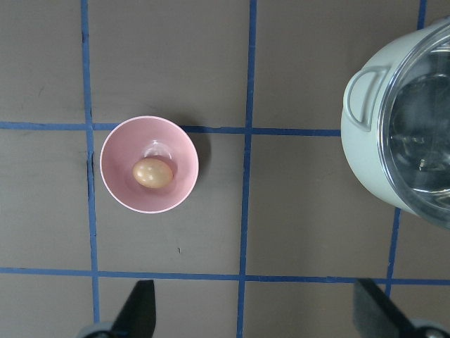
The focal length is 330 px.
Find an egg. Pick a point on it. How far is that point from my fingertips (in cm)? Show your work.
Where the fingertips would meet: pixel (252, 287), depth ≈ 16.0 cm
Egg: pixel (152, 173), depth ≈ 46.3 cm
Forward = object depth - fingertip depth = 46.3 - 16.0 = 30.3 cm
Right of the fingertips ≈ -11.9 cm
Down from the fingertips ≈ -5.1 cm
Straight-line distance = sqrt(forward^2 + right^2 + down^2) = sqrt(30.3^2 + (-11.9)^2 + (-5.1)^2) = 33.0 cm
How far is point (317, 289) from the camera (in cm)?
53.1
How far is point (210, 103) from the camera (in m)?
0.48
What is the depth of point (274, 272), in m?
0.53
